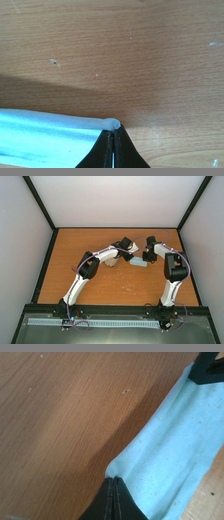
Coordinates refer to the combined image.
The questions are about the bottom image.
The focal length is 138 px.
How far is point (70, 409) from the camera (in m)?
0.119
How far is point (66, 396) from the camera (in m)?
0.121
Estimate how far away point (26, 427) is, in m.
0.114
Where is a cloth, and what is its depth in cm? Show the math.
Pixel: (175, 446)
Edge pixels: (148, 421), (209, 469)
Size in the image = √((209 − 148)² + (469 − 421)²) = 78 px
Actual size ≈ 6.4 cm
Depth = focal length × actual size ÷ size in the image = 138 × 6.4 ÷ 78 = 11.3 cm
